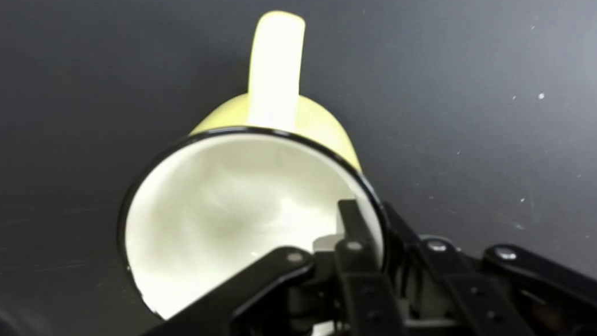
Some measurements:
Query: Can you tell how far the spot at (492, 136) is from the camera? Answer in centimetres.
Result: 23.7 cm or so.
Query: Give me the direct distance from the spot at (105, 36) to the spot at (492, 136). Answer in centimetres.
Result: Approximately 21.4 cm.
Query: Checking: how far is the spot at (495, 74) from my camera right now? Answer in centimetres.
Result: I'd estimate 22.8 cm.
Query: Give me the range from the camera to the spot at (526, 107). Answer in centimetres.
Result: It's about 23.3 cm away.
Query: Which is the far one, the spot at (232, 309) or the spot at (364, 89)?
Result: I think the spot at (364, 89).
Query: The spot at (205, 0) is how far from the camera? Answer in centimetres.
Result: 21.5 cm, roughly.
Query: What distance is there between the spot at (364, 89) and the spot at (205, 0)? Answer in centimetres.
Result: 9.3 cm or so.
